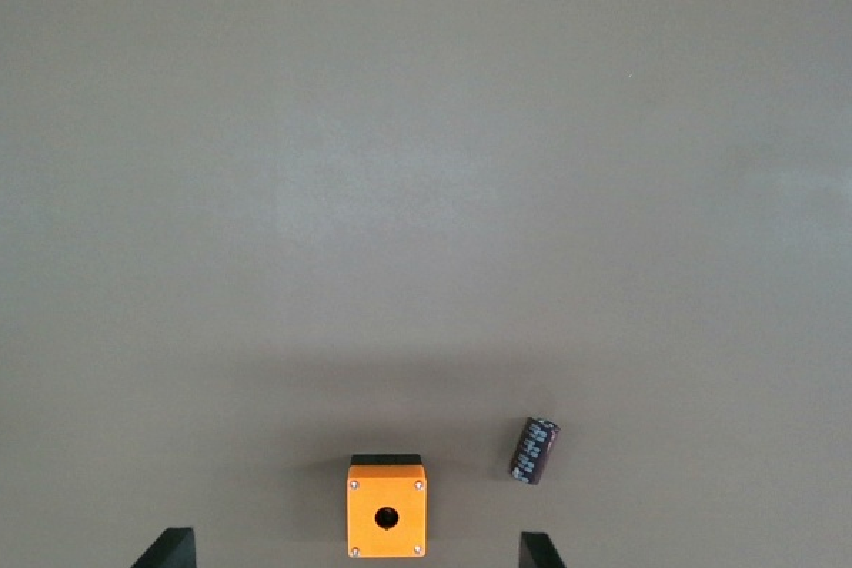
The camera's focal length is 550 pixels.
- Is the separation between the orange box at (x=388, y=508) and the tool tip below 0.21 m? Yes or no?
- no
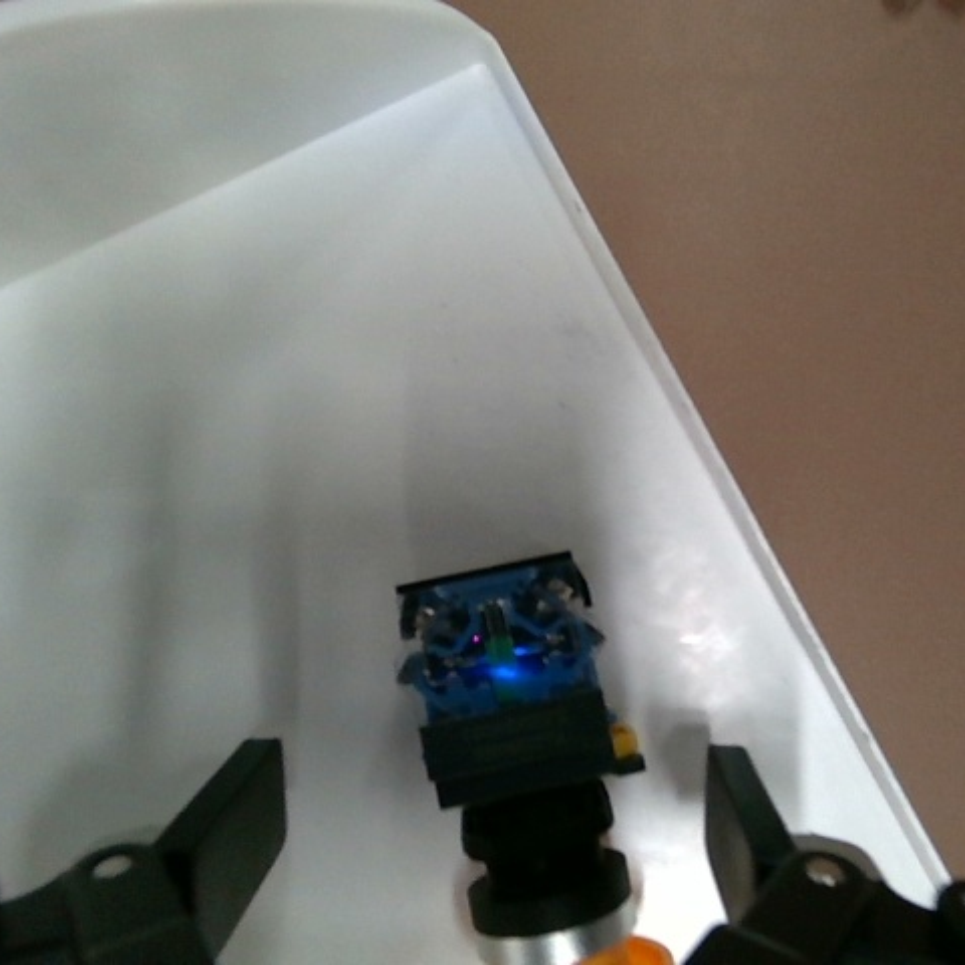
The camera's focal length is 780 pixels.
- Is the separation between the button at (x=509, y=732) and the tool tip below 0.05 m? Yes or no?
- yes
